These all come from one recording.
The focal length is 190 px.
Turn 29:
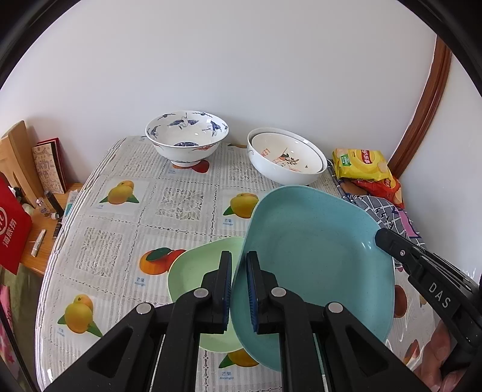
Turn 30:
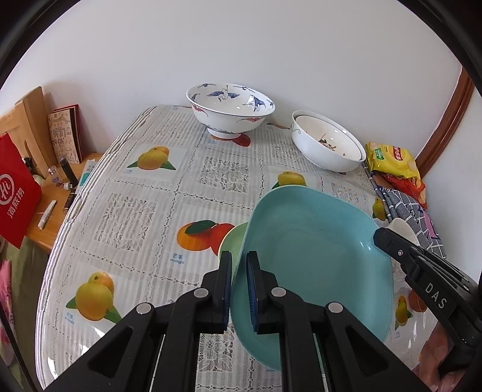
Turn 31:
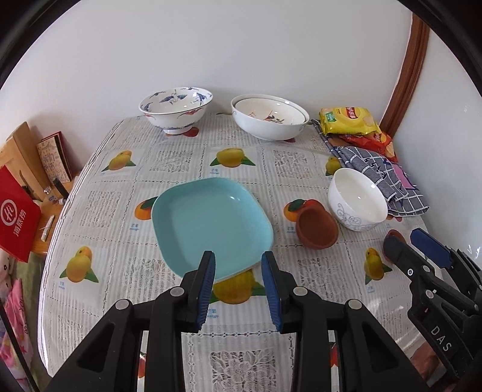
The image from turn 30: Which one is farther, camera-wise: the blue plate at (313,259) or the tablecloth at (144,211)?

The tablecloth.

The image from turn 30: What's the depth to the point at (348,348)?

Around 4.2 centimeters.

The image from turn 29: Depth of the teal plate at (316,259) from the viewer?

Around 14.9 centimeters.

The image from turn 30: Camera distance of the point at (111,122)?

Around 44.3 centimeters.

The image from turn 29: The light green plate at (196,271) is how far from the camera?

Around 24.1 centimeters.

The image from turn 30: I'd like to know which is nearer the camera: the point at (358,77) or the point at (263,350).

The point at (263,350).

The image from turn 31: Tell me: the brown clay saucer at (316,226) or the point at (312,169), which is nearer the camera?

The brown clay saucer at (316,226).

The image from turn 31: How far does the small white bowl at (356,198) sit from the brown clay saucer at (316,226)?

Around 12.1 centimeters.

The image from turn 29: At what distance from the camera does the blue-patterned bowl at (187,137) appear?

Around 43.1 centimeters.

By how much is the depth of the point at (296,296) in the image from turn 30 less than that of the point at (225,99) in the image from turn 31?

40.7 centimeters.

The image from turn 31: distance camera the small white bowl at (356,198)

Around 30.5 centimeters.

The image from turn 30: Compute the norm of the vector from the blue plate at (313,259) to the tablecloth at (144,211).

Around 21.7 centimeters.

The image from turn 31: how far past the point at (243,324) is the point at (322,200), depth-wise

Around 13.1 centimeters.

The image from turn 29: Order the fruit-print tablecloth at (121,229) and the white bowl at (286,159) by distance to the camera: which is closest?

The fruit-print tablecloth.

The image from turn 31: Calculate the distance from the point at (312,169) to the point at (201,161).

Around 23.7 centimeters.

